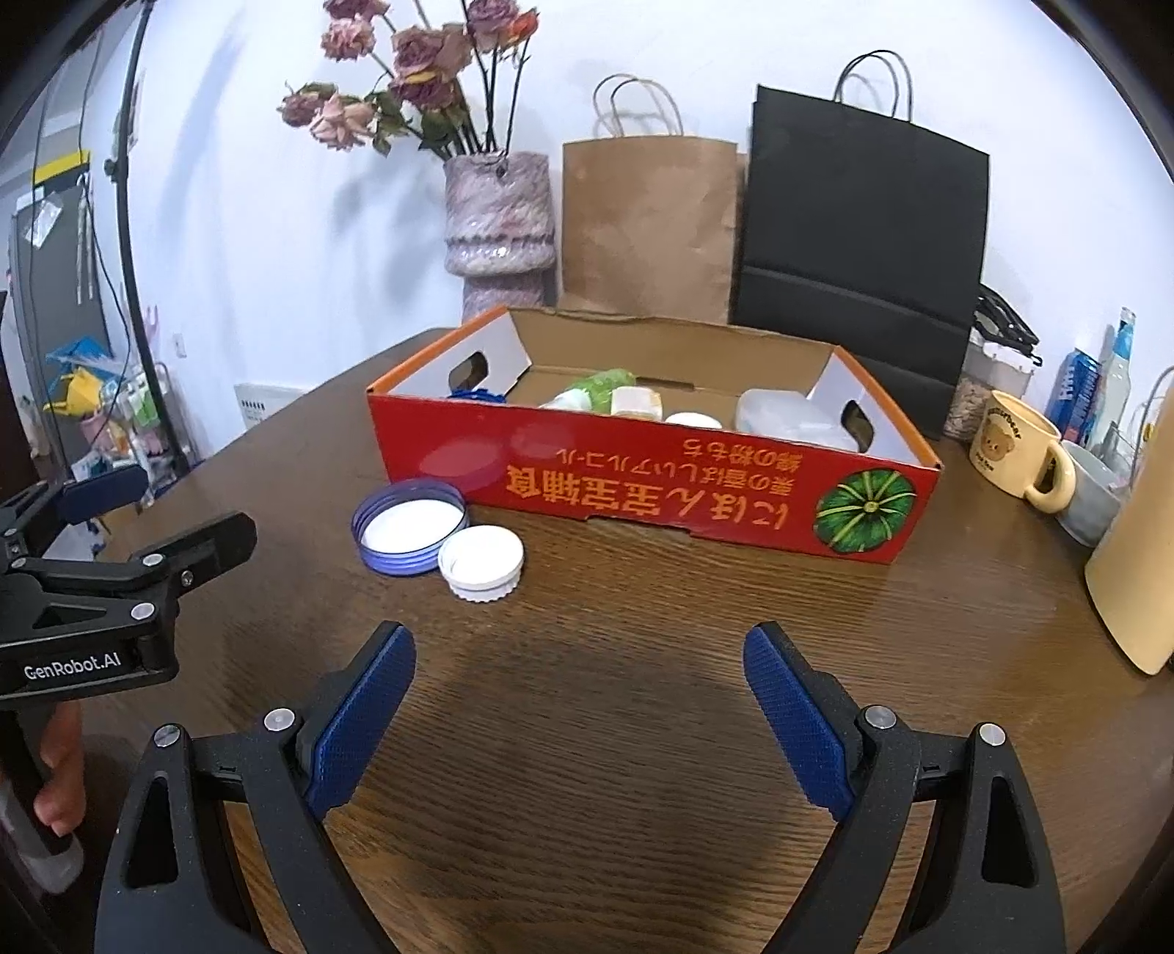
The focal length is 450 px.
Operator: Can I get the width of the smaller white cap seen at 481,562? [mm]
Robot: 41 mm
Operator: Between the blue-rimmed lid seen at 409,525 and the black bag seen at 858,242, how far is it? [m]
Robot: 0.441 m
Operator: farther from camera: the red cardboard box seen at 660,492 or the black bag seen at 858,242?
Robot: the black bag
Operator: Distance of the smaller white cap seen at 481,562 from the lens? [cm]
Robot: 20.4 cm
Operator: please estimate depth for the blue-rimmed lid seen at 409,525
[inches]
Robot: 9.6 in
